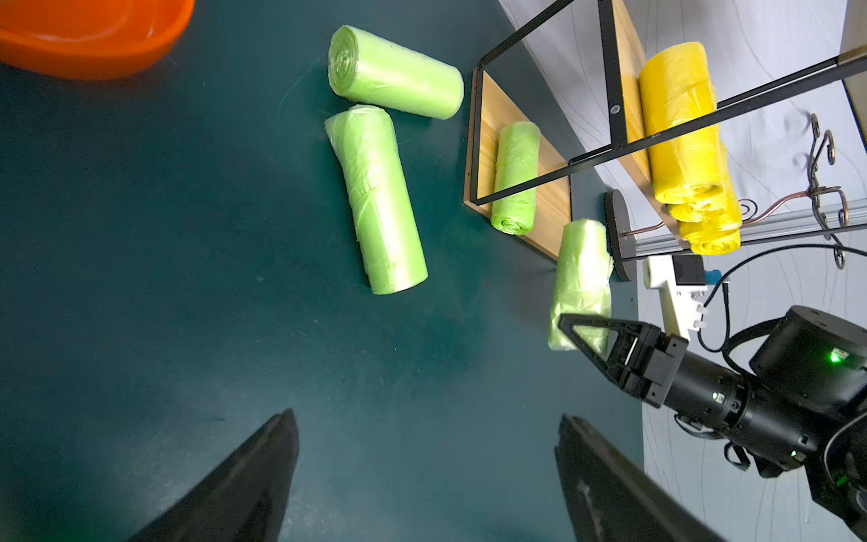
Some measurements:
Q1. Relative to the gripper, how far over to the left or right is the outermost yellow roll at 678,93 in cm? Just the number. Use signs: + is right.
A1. +22.4

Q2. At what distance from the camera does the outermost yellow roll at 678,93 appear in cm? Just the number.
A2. 27.2

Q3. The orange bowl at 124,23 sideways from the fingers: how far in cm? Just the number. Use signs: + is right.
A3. -16.7

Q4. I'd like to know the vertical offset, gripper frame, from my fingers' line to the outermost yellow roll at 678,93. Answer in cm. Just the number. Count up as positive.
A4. +9.2

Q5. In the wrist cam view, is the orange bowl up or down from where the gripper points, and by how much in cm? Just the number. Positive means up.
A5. +12.2

